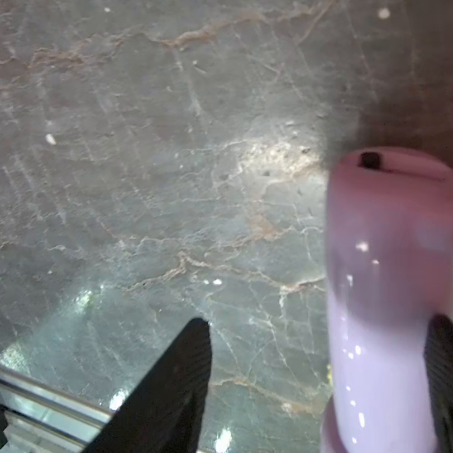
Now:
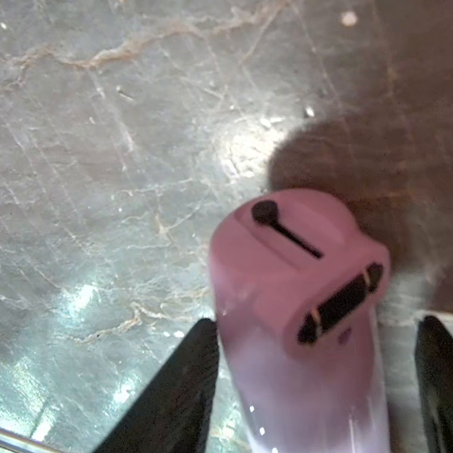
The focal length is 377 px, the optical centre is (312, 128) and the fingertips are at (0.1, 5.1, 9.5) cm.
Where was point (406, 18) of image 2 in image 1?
[427, 14]
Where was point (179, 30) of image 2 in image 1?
[250, 18]
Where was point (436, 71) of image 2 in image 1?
[448, 56]
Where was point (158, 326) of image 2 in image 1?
[200, 274]
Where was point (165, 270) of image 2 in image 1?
[213, 221]
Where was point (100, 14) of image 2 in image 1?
[188, 3]
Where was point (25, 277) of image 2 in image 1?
[87, 228]
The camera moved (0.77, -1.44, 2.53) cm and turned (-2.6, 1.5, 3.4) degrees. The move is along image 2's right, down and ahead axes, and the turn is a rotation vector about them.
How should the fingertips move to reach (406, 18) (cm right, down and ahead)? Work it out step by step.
Same point in image 1: (427, 14)
Lens distortion: small, but non-square pixels can throw off triangulation
Depth: about 7.6 cm
Right of the camera = (x - centre x) * depth / focal length = (406 - 312) * 7.6 / 377 = 1.9 cm
Down from the camera = (y - centre y) * depth / focal length = (18 - 128) * 7.6 / 377 = -2.2 cm
Offset = (right, down, depth) - fingertips = (1.9, -2.2, 7.6) - (0.1, 5.1, 9.5) = (1.8, -7.3, -1.9) cm
Would closing now pinch that exact spot? no
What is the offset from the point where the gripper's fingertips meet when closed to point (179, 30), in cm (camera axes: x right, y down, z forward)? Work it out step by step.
Same point in image 1: (250, 18)
Lens distortion: small
Corrected for the turn = (250, 18) rotated by (2.6, -1.5, -3.4) degrees = (232, 3)
Disparity in x = 232 - 179 = 53 px
Pixels from centre = 232 - 312 = -80 px
Depth = (focal length * move right - pixels from centre * move ahead) / disparity = (377 * 0.77 - (-80) * 2.53) / 53 = (290.29 - (-202.4)) / 53 = 492.69 / 53 = 9.3 cm
Right of the camera: about -3.3 cm
Down from the camera: about -2.2 cm
Offset = (right, down, depth) - fingertips = (-3.3, -2.2, 9.3) - (0.1, 5.1, 9.5) = (-3.4, -7.3, -0.2) cm
Would closing now pinch that exact spot? no
